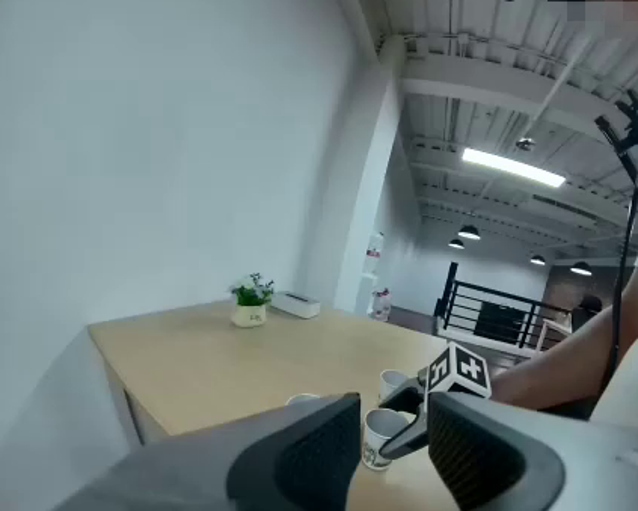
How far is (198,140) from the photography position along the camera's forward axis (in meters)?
0.778

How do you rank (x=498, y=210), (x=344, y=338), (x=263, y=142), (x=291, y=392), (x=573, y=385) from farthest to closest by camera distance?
1. (x=498, y=210)
2. (x=263, y=142)
3. (x=344, y=338)
4. (x=291, y=392)
5. (x=573, y=385)

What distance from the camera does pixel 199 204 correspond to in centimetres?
85.7

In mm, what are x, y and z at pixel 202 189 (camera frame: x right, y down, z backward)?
(-441, -248, -851)

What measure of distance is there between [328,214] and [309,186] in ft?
0.811

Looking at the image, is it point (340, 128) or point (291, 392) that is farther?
point (340, 128)

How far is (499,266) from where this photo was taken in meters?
3.620

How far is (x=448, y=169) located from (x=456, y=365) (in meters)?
3.687

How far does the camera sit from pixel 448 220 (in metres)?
4.112

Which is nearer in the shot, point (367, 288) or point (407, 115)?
point (367, 288)

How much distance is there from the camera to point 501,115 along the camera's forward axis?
5.741ft

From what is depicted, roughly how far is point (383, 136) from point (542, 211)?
379.8cm

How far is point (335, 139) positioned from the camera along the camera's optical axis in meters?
1.490

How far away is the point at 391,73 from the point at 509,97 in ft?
3.107

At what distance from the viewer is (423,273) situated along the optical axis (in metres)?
4.321

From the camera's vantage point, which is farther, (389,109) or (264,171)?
(389,109)

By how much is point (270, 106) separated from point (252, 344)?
3.274 feet

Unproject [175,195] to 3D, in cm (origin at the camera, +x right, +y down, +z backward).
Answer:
(-50.1, -20.9, -76.7)

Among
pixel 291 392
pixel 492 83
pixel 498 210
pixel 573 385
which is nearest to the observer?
pixel 573 385

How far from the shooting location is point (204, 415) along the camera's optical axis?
1.219ft

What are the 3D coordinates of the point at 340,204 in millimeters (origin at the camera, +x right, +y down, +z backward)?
(134, -347, -1531)

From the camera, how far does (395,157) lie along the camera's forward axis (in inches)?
110.10

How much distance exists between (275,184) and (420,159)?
2.993m
